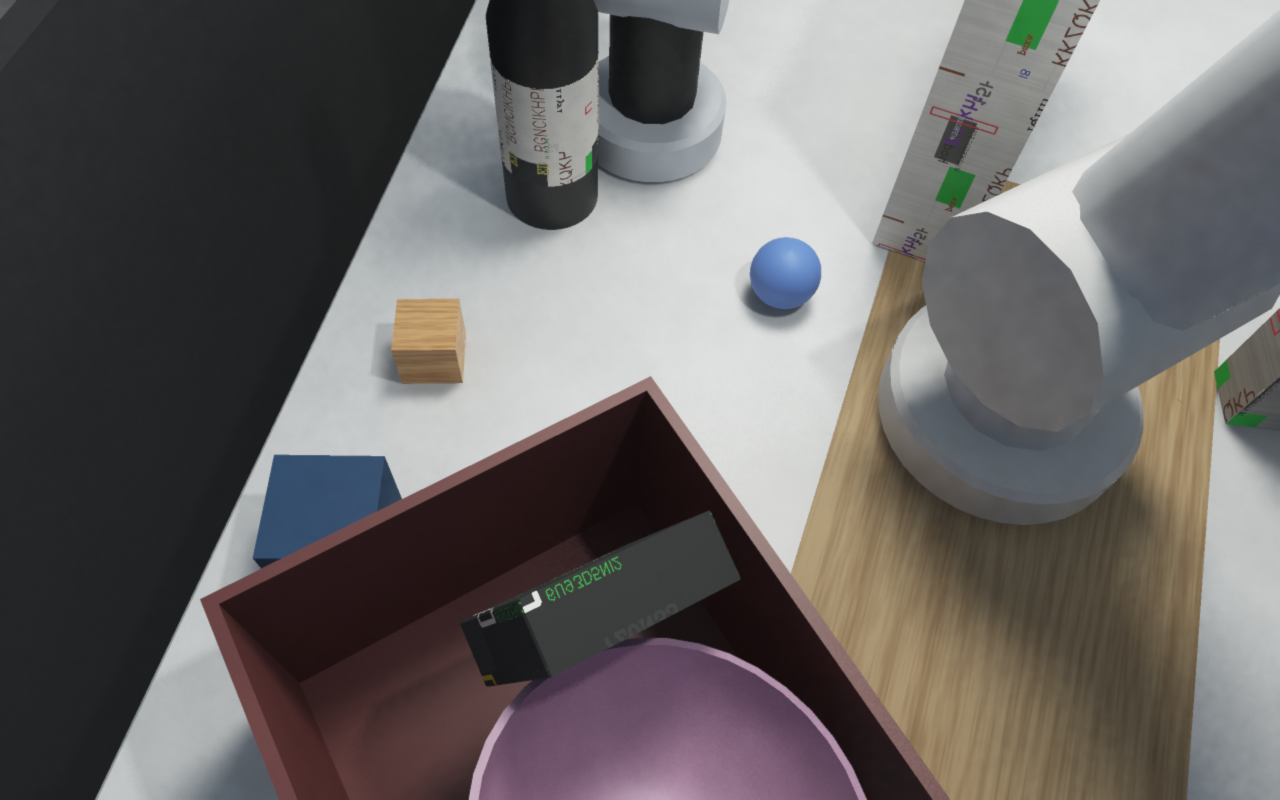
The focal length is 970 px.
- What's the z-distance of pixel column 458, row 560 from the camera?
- 455 mm
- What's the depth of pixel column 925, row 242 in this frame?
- 604 mm
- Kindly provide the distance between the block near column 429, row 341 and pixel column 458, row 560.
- 136 mm
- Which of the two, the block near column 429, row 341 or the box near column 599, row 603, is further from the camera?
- The block
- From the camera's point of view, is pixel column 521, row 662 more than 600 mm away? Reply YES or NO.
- NO
